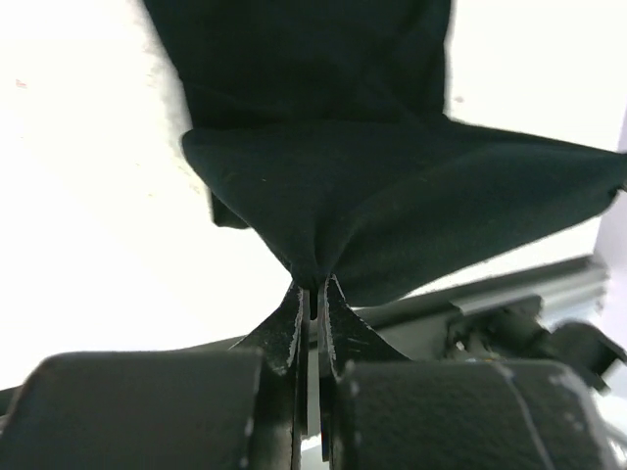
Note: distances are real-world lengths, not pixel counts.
the spot at pixel column 483, row 101 → the spot at pixel column 473, row 18 length	8.9 centimeters
the spot at pixel column 114, row 346 camera distance	31.5 centimeters
Euclidean distance the spot at pixel column 114, row 346 to the spot at pixel column 179, row 144	17.5 centimeters
camera range to the spot at pixel column 473, row 18	40.6 centimeters
distance the spot at pixel column 92, row 90 to the spot at pixel column 485, row 75	39.6 centimeters
